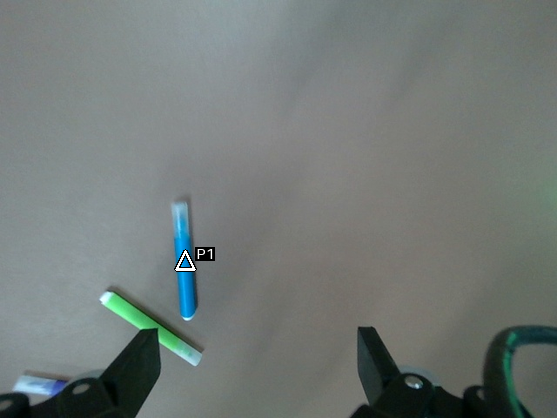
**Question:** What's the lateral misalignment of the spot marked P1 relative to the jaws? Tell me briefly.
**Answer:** Maybe 8.5 centimeters to the left.

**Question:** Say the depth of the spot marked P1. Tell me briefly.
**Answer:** The depth is 34.3 centimeters.

